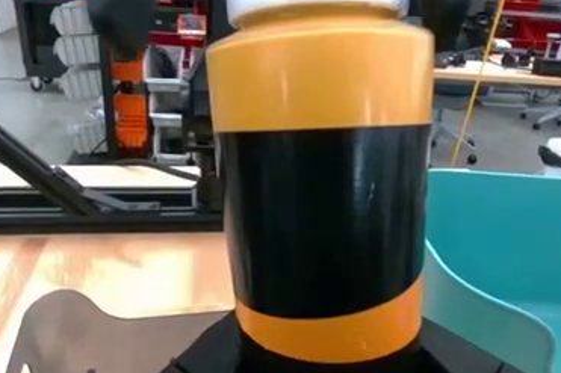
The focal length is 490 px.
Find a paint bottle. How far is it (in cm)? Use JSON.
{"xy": [321, 68], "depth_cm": 6.3}
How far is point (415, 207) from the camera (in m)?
0.07
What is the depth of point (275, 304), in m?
0.07
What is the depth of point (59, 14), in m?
2.29
